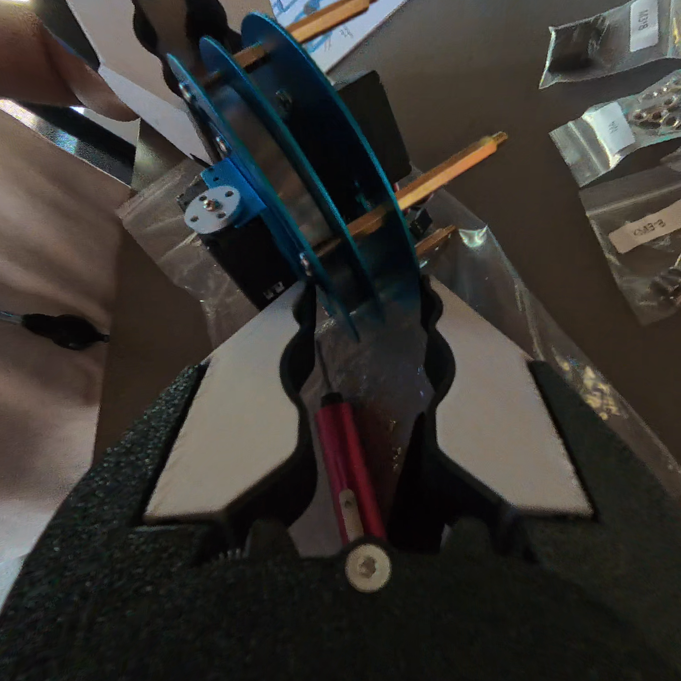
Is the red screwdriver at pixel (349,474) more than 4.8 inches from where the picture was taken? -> yep
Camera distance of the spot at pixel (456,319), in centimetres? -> 10.4 centimetres
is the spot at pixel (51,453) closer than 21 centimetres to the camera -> nope
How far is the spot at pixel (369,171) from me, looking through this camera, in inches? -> 4.2 inches
